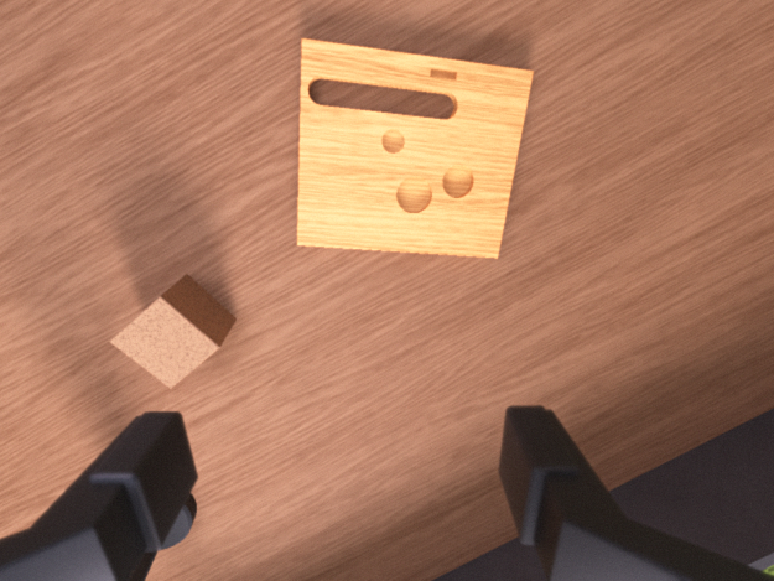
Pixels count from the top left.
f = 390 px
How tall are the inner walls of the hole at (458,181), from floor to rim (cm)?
0.8
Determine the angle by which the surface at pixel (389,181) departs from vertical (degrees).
90
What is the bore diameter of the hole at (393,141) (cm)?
2.0
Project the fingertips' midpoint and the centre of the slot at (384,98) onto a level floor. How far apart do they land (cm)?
10.8
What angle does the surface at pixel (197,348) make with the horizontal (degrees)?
0
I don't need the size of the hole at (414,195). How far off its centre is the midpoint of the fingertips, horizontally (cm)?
7.0
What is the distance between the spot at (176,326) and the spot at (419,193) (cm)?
23.7
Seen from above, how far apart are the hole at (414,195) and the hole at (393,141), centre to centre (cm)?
5.0
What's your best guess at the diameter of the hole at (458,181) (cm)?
2.9
